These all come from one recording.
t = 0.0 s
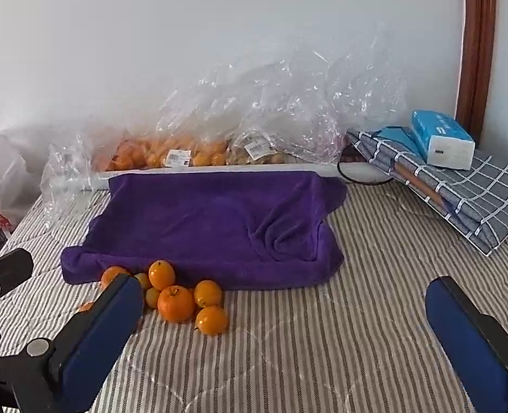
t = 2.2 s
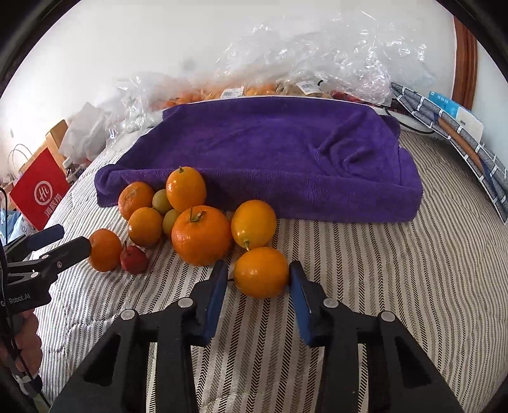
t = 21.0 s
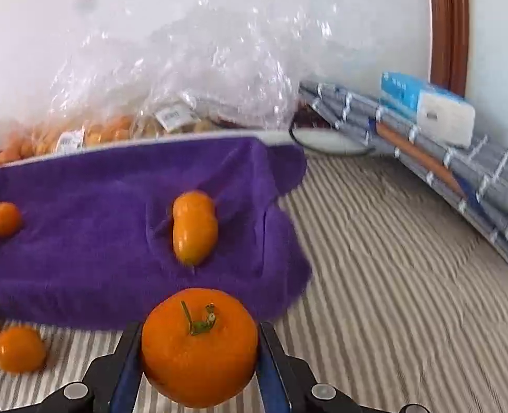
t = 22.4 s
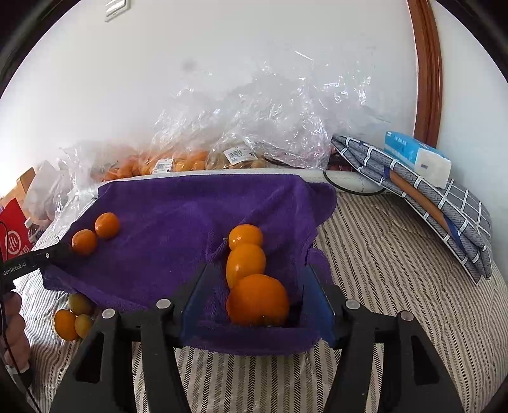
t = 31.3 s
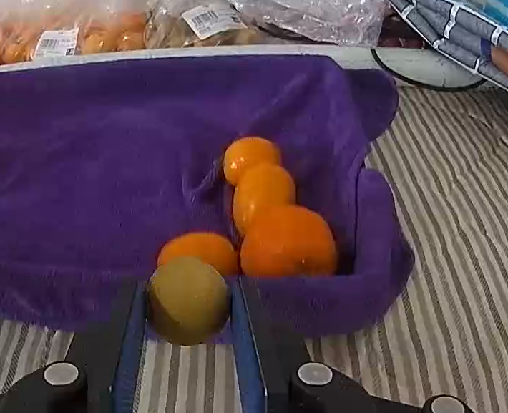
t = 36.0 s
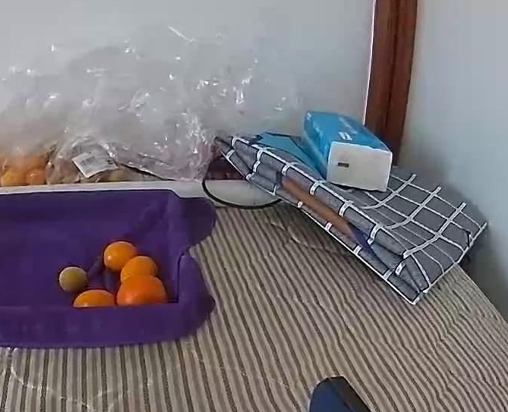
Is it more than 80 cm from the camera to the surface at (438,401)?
no
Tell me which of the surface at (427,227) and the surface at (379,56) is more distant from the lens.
the surface at (379,56)
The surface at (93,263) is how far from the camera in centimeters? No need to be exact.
44 cm
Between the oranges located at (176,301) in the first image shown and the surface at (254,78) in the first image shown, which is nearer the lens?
the oranges located at (176,301) in the first image shown
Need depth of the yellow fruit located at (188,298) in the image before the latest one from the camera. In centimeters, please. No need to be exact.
12 cm
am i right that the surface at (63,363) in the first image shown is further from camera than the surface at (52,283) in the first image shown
no
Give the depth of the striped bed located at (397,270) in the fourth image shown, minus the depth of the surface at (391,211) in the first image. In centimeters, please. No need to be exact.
-32 cm
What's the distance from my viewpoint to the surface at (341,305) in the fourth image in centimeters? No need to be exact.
7 cm
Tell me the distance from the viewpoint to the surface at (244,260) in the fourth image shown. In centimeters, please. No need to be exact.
15 cm
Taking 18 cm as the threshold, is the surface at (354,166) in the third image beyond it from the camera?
yes
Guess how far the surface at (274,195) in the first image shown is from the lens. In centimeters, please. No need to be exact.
53 cm
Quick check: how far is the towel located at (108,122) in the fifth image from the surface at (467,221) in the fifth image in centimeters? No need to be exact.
26 cm
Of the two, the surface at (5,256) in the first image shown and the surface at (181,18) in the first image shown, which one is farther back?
the surface at (181,18) in the first image shown
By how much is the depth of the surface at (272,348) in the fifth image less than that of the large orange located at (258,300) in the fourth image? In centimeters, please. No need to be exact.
2 cm
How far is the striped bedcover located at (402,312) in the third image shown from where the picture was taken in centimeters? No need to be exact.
19 cm
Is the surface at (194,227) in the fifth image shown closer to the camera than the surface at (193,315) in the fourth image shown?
no
